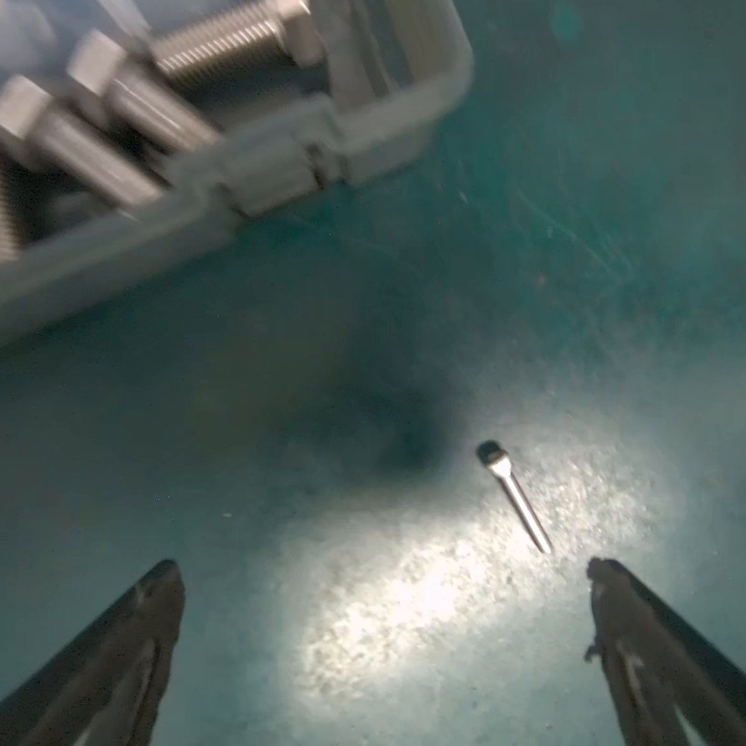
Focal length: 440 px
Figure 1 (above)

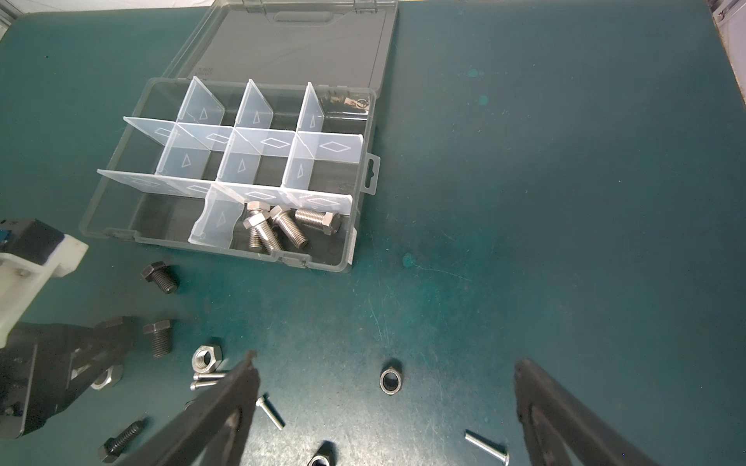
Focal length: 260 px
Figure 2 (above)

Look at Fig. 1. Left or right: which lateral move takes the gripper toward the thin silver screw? right
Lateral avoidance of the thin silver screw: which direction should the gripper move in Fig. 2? left
